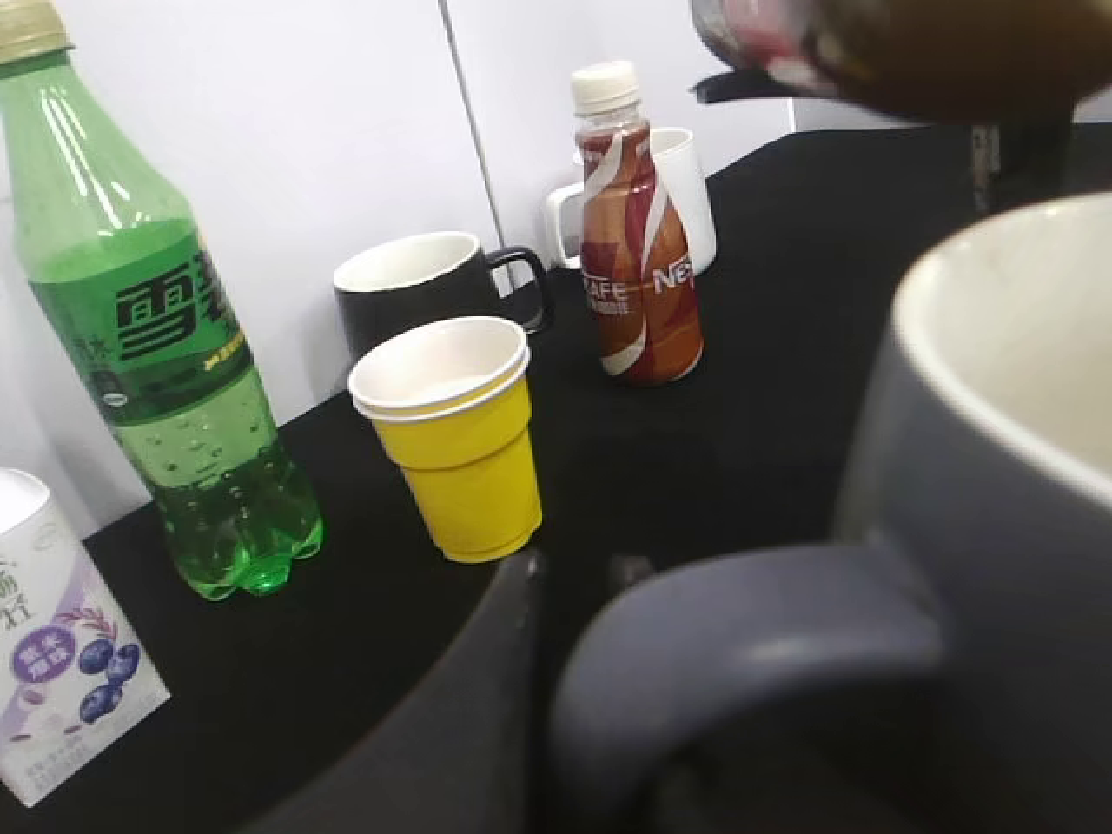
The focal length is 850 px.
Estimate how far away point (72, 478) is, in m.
0.418
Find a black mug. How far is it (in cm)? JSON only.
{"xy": [426, 287], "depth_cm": 42.4}
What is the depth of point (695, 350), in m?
0.448
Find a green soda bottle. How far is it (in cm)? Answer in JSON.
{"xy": [148, 332], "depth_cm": 30.0}
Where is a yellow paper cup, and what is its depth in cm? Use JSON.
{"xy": [449, 443], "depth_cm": 31.4}
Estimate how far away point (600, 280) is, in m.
0.429
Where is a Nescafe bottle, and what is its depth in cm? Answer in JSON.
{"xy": [635, 235], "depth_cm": 41.5}
